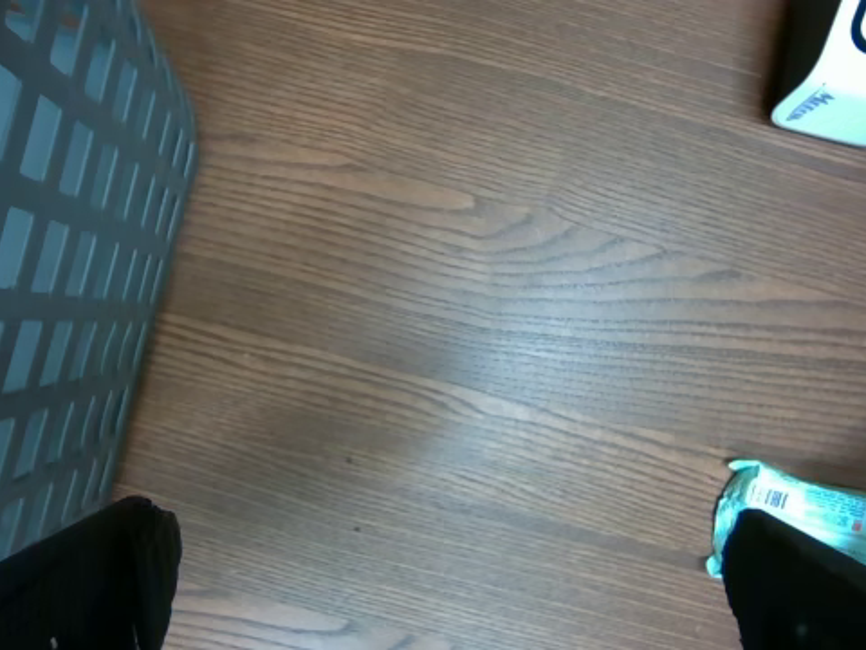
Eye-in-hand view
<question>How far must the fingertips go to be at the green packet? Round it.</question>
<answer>roughly 40 centimeters</answer>
